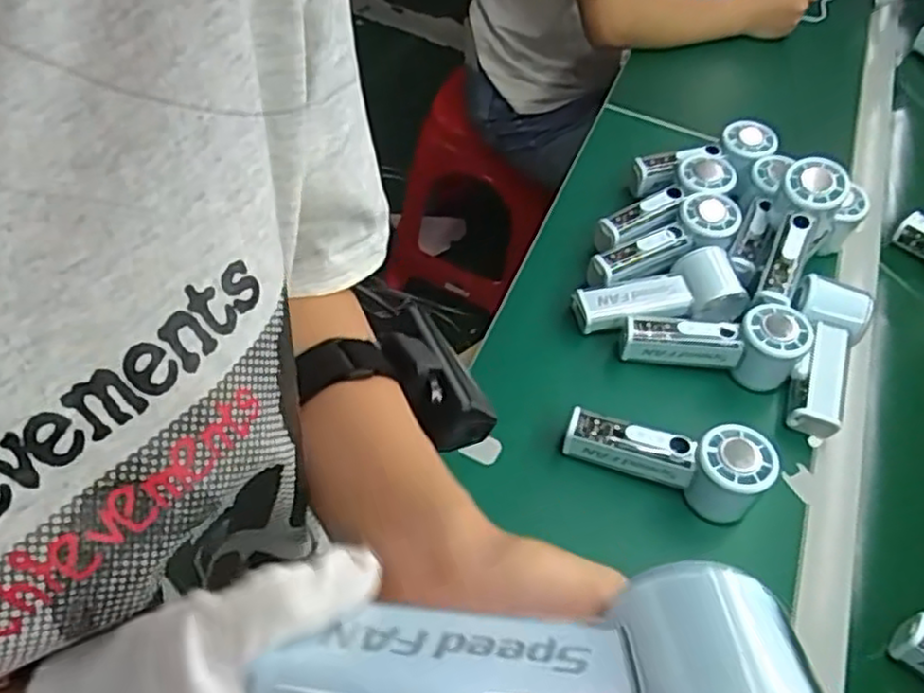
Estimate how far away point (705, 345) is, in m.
0.619
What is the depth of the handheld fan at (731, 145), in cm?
77.2
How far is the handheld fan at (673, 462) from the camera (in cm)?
56.9
